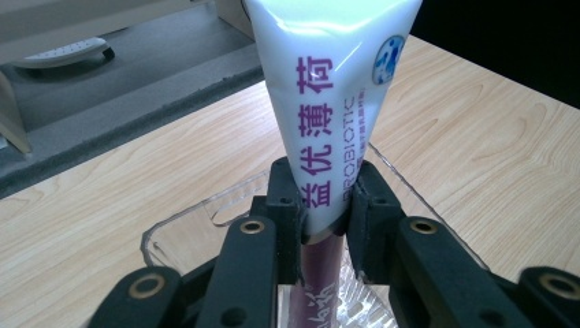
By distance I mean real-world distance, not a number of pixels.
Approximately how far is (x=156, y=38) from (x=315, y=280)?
1946 mm

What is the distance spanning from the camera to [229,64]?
1520 millimetres

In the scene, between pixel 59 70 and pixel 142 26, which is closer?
pixel 59 70

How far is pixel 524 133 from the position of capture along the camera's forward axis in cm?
31.0

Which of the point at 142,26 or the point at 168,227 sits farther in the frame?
the point at 142,26

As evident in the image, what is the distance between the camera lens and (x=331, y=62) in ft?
0.225

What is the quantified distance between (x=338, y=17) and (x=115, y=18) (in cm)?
129.3

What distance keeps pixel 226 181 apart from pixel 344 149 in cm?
21.0

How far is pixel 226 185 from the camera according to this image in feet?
0.896

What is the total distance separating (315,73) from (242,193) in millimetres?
77

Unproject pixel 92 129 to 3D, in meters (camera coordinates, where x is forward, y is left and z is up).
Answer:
(1.223, 0.821, 0.146)

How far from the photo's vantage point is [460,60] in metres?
0.402

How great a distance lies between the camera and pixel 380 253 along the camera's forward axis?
0.080 metres

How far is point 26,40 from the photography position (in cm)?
95.5

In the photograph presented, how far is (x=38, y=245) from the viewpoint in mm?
238

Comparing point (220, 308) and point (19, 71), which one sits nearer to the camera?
point (220, 308)

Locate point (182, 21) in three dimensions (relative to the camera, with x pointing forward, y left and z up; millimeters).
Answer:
(1847, 674, 896)

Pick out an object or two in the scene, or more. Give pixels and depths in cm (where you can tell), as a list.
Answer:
- white toothpaste tube (333, 103): 7.3 cm
- clear box (185, 222)
